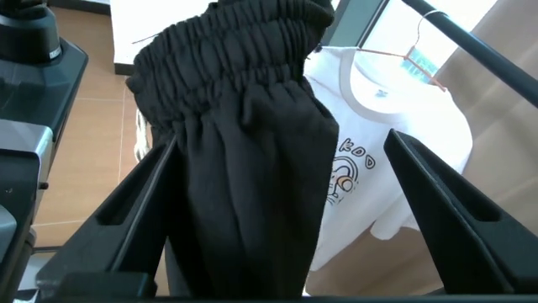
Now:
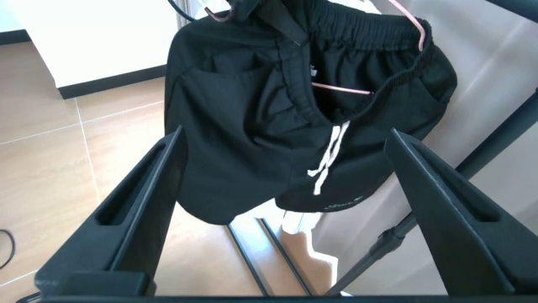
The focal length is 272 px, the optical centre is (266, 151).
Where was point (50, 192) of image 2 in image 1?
[78, 155]
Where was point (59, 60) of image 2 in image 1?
[125, 39]
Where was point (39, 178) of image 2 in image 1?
[73, 139]
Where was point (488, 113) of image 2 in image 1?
[526, 219]
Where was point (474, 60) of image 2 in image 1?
[524, 168]
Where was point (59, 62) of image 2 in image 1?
[124, 41]
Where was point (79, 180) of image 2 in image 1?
[107, 152]
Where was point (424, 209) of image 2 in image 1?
on the gripper
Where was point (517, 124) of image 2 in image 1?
out of view
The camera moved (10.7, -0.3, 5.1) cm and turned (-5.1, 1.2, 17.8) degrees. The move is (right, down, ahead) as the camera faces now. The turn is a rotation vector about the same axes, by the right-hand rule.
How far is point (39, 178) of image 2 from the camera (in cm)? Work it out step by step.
In image 1: (73, 139)
Lens distortion: small
With the camera's turn undone = (73, 139) rotated by (5.1, -1.2, -17.8) degrees = (67, 176)
Disparity in x = 67 − 39 = 28 px
Pixels from centre = 67 − 266 = -199 px
Depth = (focal length × move right − pixels from centre × move ahead) ÷ disparity = (272 × 10.7 − (-199) × 5.1) ÷ 28 = (2910.4 − (-1014.9)) ÷ 28 = 3925.3 ÷ 28 = 140.2 cm
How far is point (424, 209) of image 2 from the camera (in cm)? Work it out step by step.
In image 1: it moves with the camera, so can't triangulate
Depth ≈ 11.7 cm
